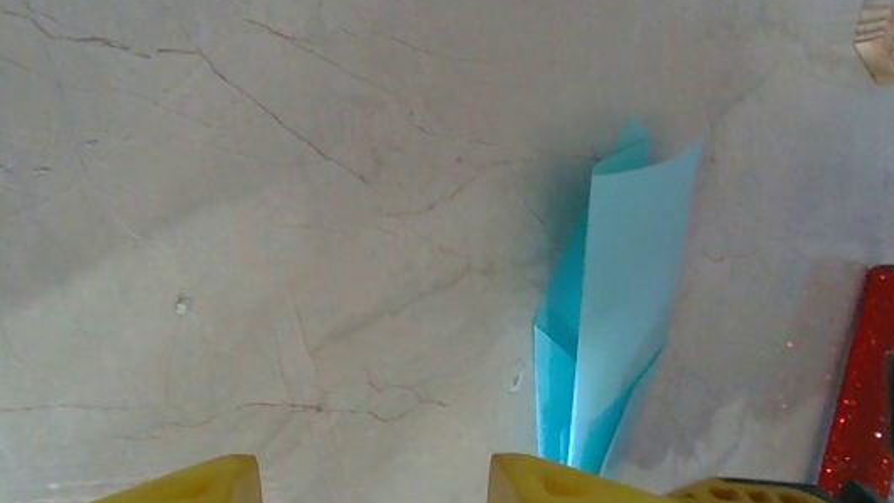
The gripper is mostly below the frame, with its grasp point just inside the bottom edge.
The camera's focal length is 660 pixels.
[INFO] camera range to the light turquoise paper plane: 24.7 cm
[INFO] required lateral move for the light turquoise paper plane: right
